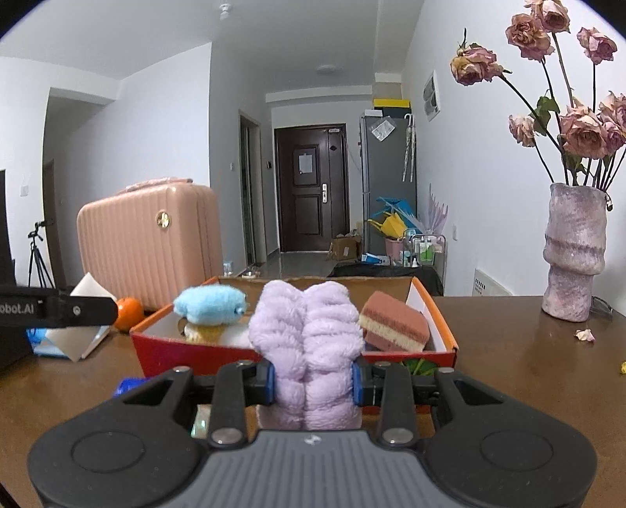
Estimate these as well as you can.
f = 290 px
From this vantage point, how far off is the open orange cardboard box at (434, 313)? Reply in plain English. It's roughly 0.30 m from the lens.
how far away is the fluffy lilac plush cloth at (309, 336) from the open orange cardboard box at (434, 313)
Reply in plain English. ~0.22 m
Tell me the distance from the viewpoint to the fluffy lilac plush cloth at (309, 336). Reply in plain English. Its depth is about 0.12 m.
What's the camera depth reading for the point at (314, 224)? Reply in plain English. About 4.75 m.
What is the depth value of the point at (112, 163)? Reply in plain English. It's roughly 2.57 m from the lens.
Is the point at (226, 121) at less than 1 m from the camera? Nope.
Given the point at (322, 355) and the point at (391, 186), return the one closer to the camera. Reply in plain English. That's the point at (322, 355).
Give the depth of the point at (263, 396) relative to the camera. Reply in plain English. I'd estimate 0.09 m.
